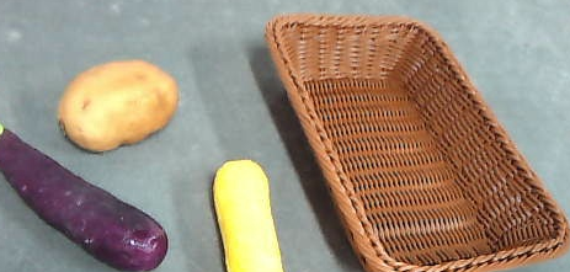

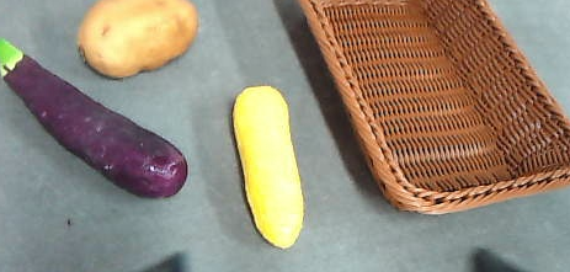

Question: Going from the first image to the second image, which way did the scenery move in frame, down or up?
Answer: up

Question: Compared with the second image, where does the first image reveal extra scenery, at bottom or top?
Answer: top

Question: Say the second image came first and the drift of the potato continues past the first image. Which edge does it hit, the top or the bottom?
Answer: the bottom

